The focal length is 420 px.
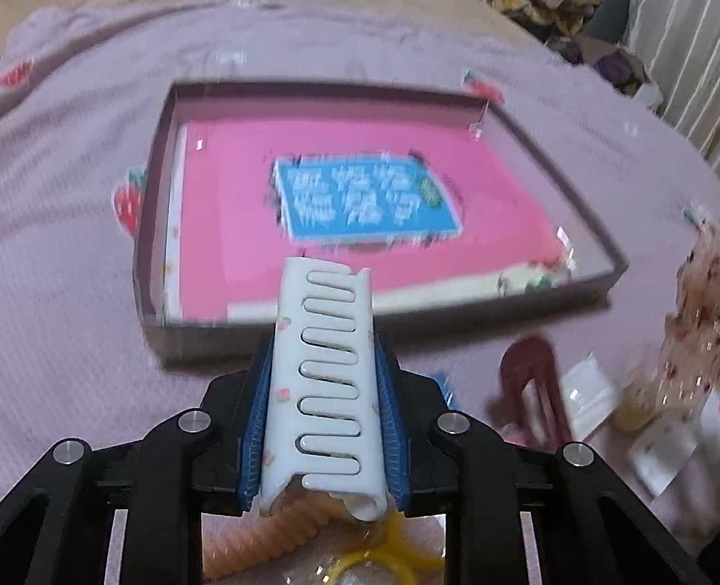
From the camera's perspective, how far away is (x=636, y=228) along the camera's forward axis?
1.169ft

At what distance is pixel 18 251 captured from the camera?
195mm

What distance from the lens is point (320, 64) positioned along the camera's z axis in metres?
0.409

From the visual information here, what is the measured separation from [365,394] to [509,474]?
0.133ft

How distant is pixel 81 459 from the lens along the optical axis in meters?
0.062

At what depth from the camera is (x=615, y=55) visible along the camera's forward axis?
4.168 feet

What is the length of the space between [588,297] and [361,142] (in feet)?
0.716

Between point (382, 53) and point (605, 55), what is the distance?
4.677ft

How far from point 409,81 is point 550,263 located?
271 millimetres

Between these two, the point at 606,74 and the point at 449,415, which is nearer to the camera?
the point at 449,415

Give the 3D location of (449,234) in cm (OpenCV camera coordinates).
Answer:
(6.2, -3.9, 28.4)

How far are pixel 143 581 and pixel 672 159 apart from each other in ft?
2.429

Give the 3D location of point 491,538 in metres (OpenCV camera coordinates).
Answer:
(0.021, 0.039, 0.055)

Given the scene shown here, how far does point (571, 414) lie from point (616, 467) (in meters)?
0.052

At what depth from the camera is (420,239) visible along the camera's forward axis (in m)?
0.275

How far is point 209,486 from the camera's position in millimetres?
67

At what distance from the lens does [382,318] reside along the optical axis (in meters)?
0.192

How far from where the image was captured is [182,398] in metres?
0.178

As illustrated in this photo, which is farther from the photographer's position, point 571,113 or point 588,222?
point 571,113

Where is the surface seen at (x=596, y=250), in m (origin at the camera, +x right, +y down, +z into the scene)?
(0.180, -0.027, 0.280)

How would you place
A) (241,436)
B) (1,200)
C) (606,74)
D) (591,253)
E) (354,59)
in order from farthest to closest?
1. (606,74)
2. (354,59)
3. (591,253)
4. (1,200)
5. (241,436)

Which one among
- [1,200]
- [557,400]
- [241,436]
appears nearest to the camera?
[241,436]

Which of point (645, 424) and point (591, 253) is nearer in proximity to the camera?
point (645, 424)
